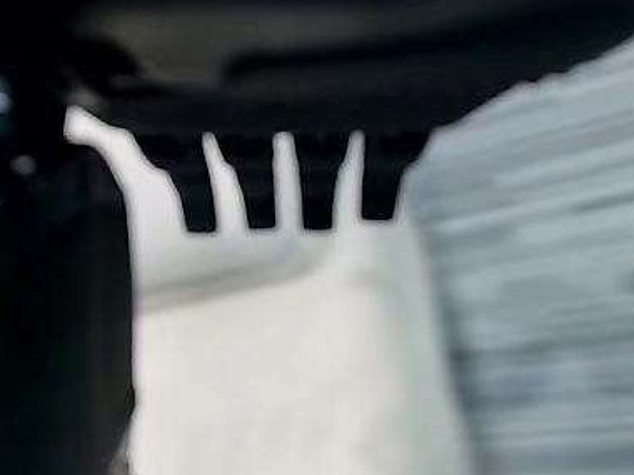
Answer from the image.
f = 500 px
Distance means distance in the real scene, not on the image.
The distance from the point at (x=226, y=145) to the point at (x=69, y=275) is 5.0 cm.
The distance from the point at (x=110, y=254) to the point at (x=351, y=95) is 4.6 cm.
The distance from the point at (x=85, y=297) to the point at (x=29, y=382) is 1.4 cm.
